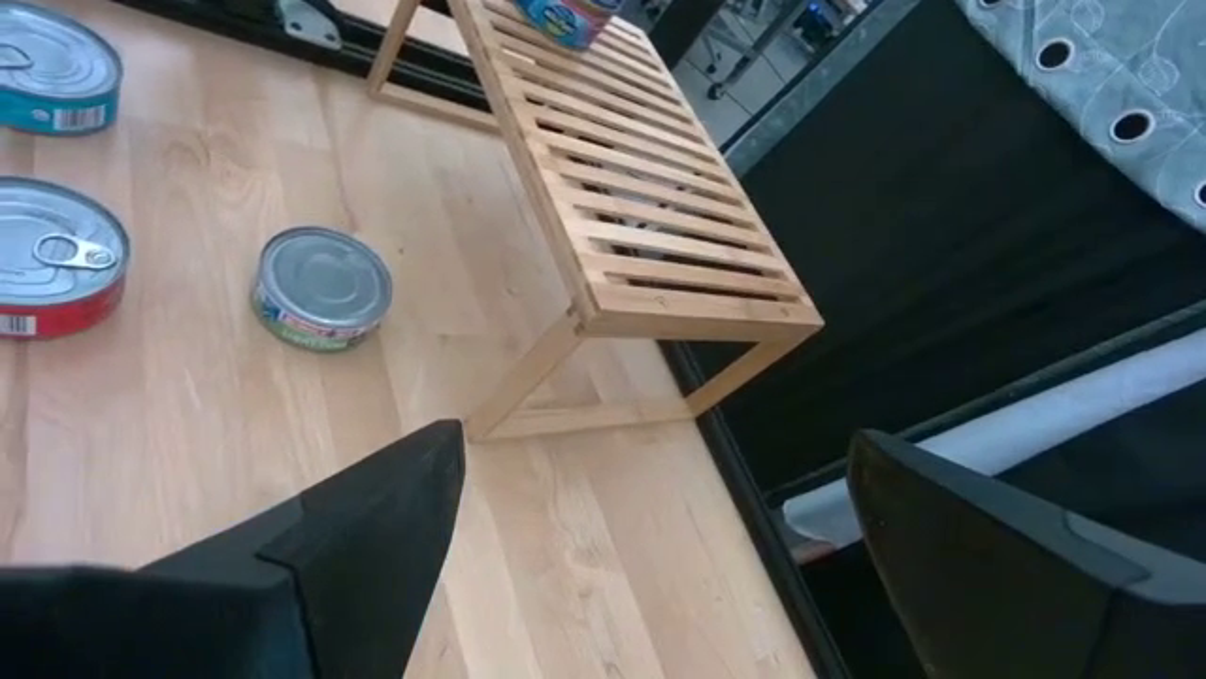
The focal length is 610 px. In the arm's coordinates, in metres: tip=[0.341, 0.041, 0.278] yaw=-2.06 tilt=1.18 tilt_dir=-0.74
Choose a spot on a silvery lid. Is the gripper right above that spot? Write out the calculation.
Silvery lid: pixel (65, 244)
Where the gripper would land: below the image
Offset right in the image ≈ -0.203 m
Offset up in the image ≈ 0.196 m
Image right, in the arm's axes = (cos(yaw), sin(yaw)) = (cos(-2.06), sin(-2.06)) = (-0.470, -0.883)
Image up, in the arm's axes = (-sin(yaw), cos(yaw)) = (0.883, -0.470)
Move = offset right × image right + offset up × image up = -0.203 × (-0.470, -0.883) + 0.196 × (0.883, -0.470) = (0.268, 0.087) m
Target = tip + move = (0.341, 0.041) + (0.268, 0.087) = (0.609, 0.128) m
Length of the move = √(0.268² + 0.087²) = 0.282 m
Lined up (within 0.02 m)? 0.282 ≥ 0.02, so no
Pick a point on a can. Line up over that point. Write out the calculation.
Can: pixel (325, 285)
Where the gripper would land: below the image
Offset right in the image ≈ -0.080 m
Offset up in the image ≈ 0.242 m
Image right, in the arm's axes = (cos(yaw), sin(yaw)) = (cos(-2.06), sin(-2.06)) = (-0.470, -0.883)
Image up, in the arm's axes = (-sin(yaw), cos(yaw)) = (0.883, -0.470)
Move = offset right × image right + offset up × image up = -0.080 × (-0.470, -0.883) + 0.242 × (0.883, -0.470) = (0.251, -0.043) m
Target = tip + move = (0.341, 0.041) + (0.251, -0.043) = (0.592, -0.002) m
Length of the move = √(0.251² + (-0.043)²) = 0.255 m
Already lined up (within 0.02 m)? 0.255 ≥ 0.02, so no
